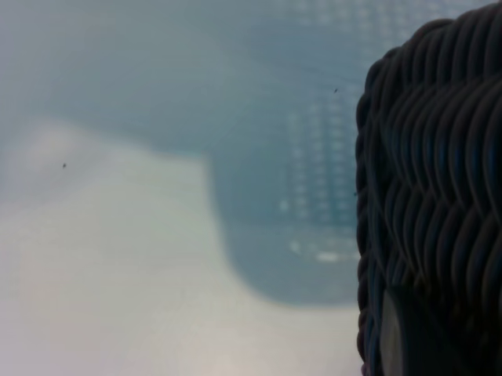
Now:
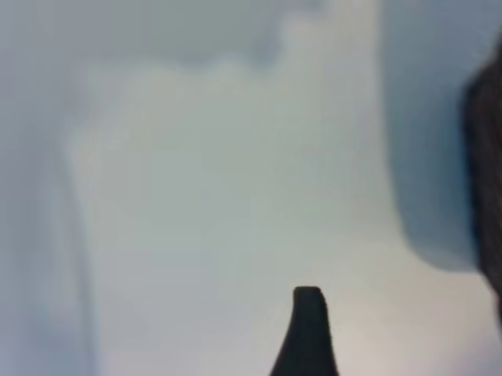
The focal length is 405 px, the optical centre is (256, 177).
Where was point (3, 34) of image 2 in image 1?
out of view
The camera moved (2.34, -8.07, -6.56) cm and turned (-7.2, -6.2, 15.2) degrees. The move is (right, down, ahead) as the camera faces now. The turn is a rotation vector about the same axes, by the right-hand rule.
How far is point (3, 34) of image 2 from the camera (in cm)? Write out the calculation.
In image 1: out of view, so can't triangulate
Estimated depth ≈ 21.2 cm
